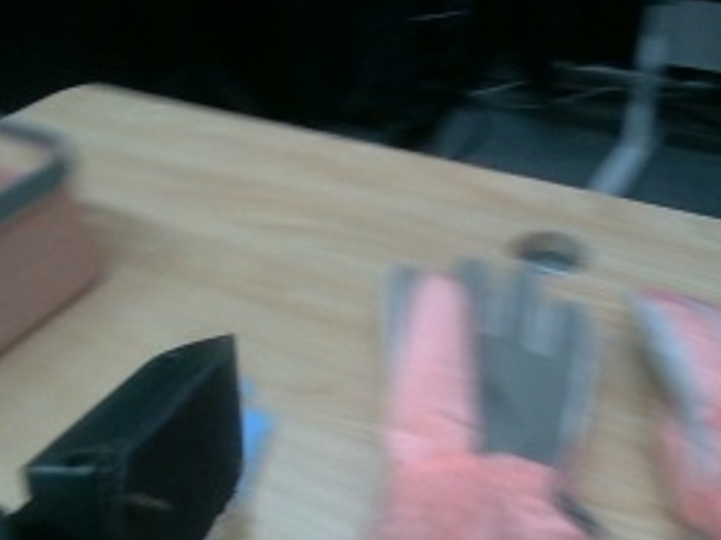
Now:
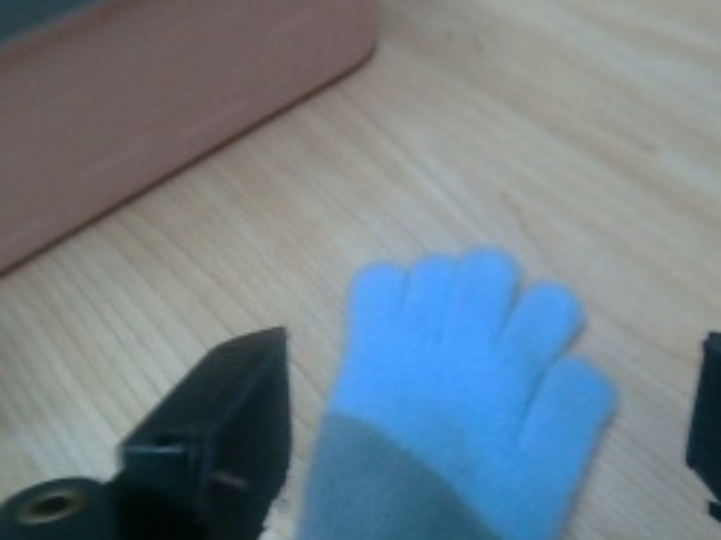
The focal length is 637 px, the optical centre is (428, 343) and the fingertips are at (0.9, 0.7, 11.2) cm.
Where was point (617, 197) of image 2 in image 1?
[268, 319]
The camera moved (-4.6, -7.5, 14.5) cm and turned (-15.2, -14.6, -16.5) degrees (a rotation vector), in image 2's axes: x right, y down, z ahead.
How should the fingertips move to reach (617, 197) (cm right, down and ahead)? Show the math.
Same point in image 1: (268, 319)
Lens distortion: small
Without the rotation = (268, 319) rotated by (15.2, 14.6, 16.5) degrees = (467, 126)
Parallax in x = 467 - 617 = -150 px
Pixels from centre = 467 - 428 = 39 px
Depth = (focal length * move right - pixels from centre * move ahead) / parallax = (637 * (-4.6) - 39 * 14.5) / (-150) = (-2930.2 - 565.5) / (-150) = -3495.7 / (-150) = 23.3 cm
Right of the camera = (x - centre x) * depth / focal length = (617 - 428) * 23.3 / 637 = 6.9 cm
Down from the camera = (y - centre y) * depth / focal length = (197 - 343) * 23.3 / 637 = -5.3 cm
From the fingertips = (right, down, depth) - fingertips = (6.9, -5.3, 23.3) - (0.9, 0.7, 11.2) = (6.0, -6.0, 12.1) cm
Between the fingers? no
